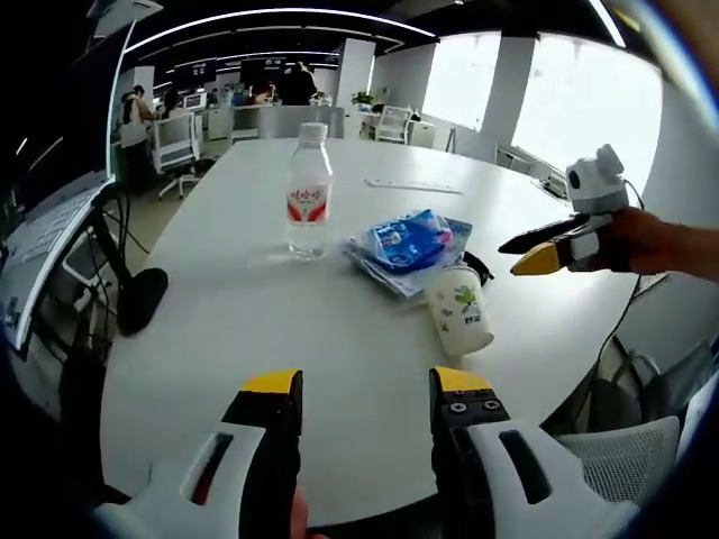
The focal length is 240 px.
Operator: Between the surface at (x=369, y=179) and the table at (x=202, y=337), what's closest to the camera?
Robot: the table at (x=202, y=337)
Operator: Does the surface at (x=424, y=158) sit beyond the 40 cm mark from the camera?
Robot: yes
